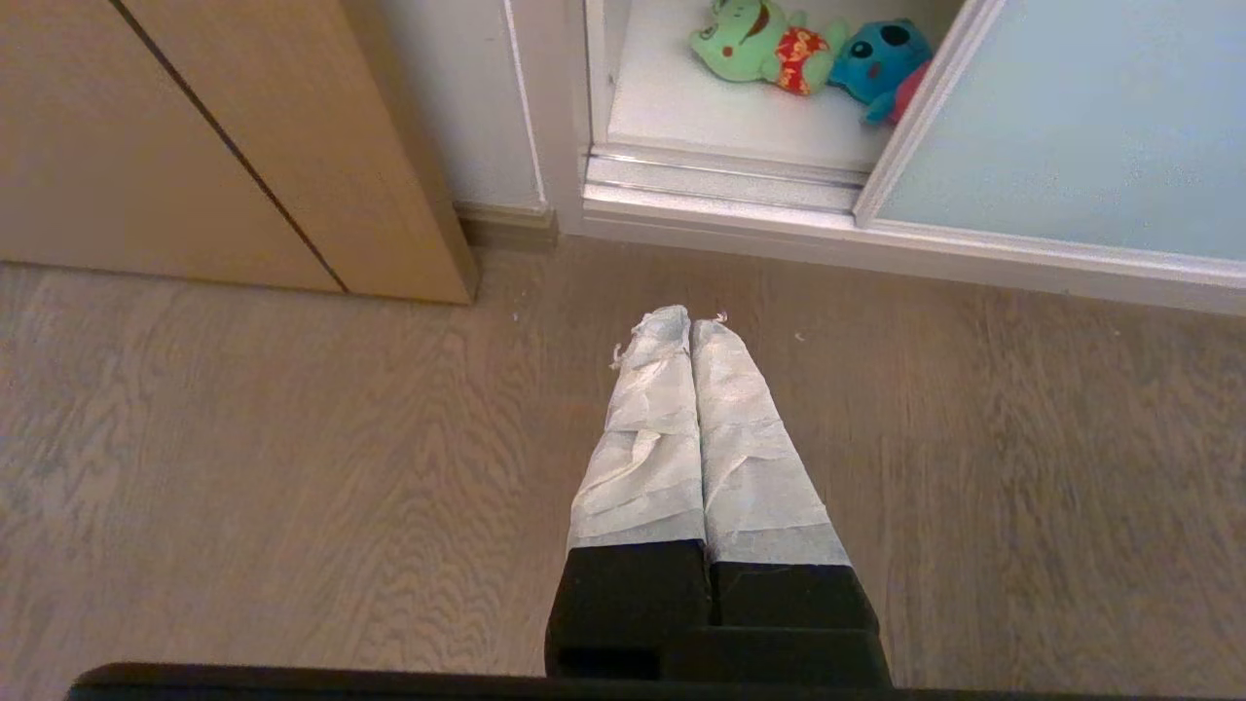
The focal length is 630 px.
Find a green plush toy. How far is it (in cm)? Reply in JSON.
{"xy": [751, 47], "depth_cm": 82.0}
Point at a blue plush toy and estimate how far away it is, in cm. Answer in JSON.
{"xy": [884, 52], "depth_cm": 80.1}
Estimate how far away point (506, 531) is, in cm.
72.0
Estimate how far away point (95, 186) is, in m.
0.625
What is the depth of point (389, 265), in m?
0.730
